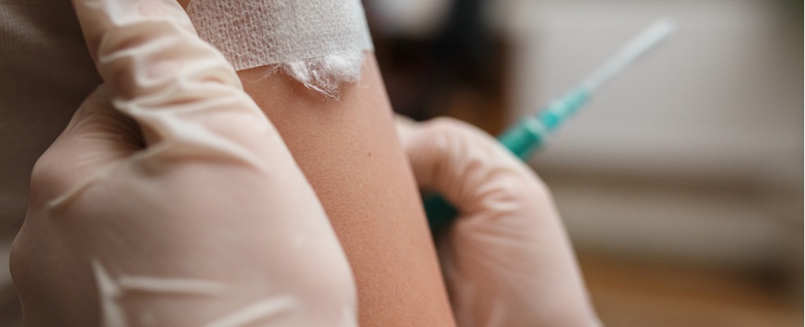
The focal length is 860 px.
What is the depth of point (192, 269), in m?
0.18
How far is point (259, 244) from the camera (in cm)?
18.2
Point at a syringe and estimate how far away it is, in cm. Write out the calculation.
Location: (559, 111)
Edges: (429, 219), (672, 20)
Apparent span = √((672 − 429)² + (219 − 20)²) = 314 px
Real span ≈ 10.5 cm
Distance = focal length × real span ÷ apparent span = 860 × 10.5 ÷ 314 = 28.8 cm
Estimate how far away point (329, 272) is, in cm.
18.4
